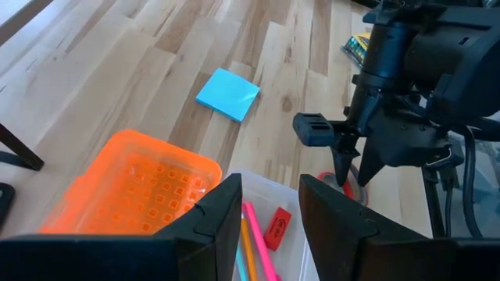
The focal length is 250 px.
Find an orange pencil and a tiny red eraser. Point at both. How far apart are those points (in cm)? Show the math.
Orange pencil: at (248, 249), depth ≈ 29.6 cm
Tiny red eraser: at (276, 229), depth ≈ 30.9 cm
Difference in the image plane ≈ 3.9 cm
Depth difference = 30.9 - 29.6 = 1.3 cm
Straight-line distance = √(difference in the image plane² + depth difference²) = √(3.9² + 1.3²) = 4.1 cm
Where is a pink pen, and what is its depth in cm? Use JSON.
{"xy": [247, 206], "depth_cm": 31.2}
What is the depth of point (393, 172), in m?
0.41
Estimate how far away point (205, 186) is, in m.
0.32
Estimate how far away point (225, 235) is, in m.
0.07
